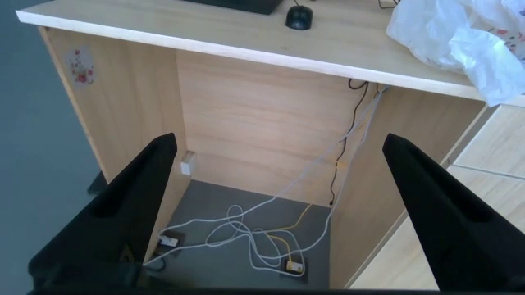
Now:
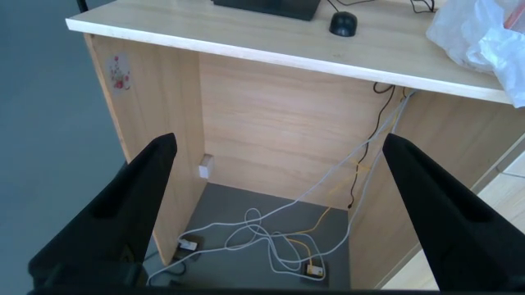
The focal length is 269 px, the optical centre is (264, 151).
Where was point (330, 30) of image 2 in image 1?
[286, 24]
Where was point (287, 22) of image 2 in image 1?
[245, 16]
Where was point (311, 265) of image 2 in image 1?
[290, 261]
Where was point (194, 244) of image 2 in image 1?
[175, 240]
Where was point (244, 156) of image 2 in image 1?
[225, 153]
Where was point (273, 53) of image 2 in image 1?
[219, 45]
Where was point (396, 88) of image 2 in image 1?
[370, 84]
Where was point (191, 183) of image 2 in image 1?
[172, 179]
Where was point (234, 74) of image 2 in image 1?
[210, 70]
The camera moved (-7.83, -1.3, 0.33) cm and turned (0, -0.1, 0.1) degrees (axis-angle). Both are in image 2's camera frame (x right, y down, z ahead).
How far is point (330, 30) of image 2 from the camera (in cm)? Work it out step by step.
Same point in image 1: (286, 24)
Lens distortion: small
Without the rotation = (286, 24) rotated by (0, 0.1, -0.1) degrees = (286, 24)
Parallax in x = 286 - 330 = -44 px
Pixels from centre = 286 - 264 = 22 px
Depth = (focal length * move right - pixels from centre * move ahead) / parallax = (269 * (-7.83) - 22 * 0.33) / (-44) = (-2106.27 - 7.26) / (-44) = -2113.53 / (-44) = 48.0 cm
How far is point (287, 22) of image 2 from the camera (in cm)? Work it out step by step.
Same point in image 1: (245, 16)
Lens distortion: small
Without the rotation = (245, 16) rotated by (0, 0.1, -0.1) degrees = (245, 16)
Parallax in x = 245 - 287 = -42 px
Pixels from centre = 245 - 264 = -19 px
Depth = (focal length * move right - pixels from centre * move ahead) / parallax = (269 * (-7.83) - (-19) * 0.33) / (-42) = (-2106.27 - (-6.27)) / (-42) = -2100 / (-42) = 50.0 cm
